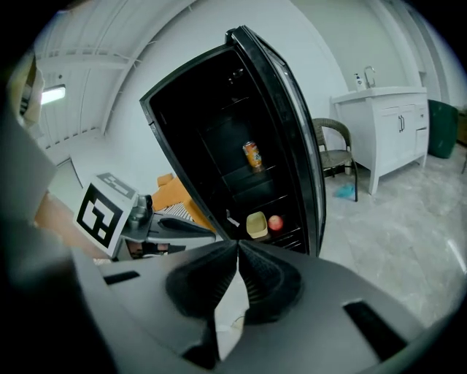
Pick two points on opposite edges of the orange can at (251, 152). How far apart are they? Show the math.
True span ≈ 12.4 cm
Edge pixels: (246, 142), (258, 166)
Apparent span = √((258 − 246)² + (166 − 142)²) = 27 px
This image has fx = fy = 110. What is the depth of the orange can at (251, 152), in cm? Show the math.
Depth = focal length × true span ÷ apparent span = 110 × 12.4 ÷ 27 = 50.5 cm
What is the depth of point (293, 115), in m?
0.23
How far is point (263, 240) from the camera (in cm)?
54.9
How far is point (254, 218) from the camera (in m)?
0.69
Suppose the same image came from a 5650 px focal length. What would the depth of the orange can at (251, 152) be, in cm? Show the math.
Depth = focal length × true span ÷ apparent span = 5650 × 12.4 ÷ 27 = 2594.8 cm
